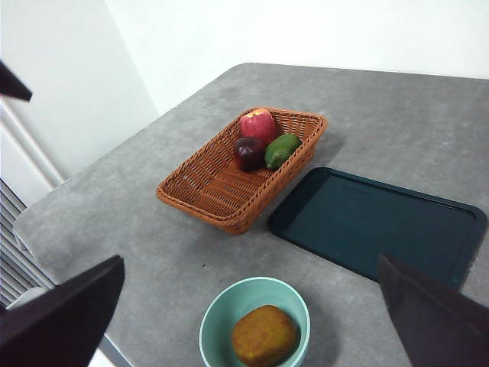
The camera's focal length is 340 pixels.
Looking down the gripper's axis, how far ahead of the tips is the dark teal tray at column 382, row 221? Answer: 33.3 cm.
In the end effector's frame, what displacement reaches the bowl at column 221, row 313? Answer: Left: 3.5 cm, down: 22.1 cm, forward: 22.2 cm.
The dark teal tray at column 382, row 221 left of the gripper? Reply YES or NO. Answer: NO.
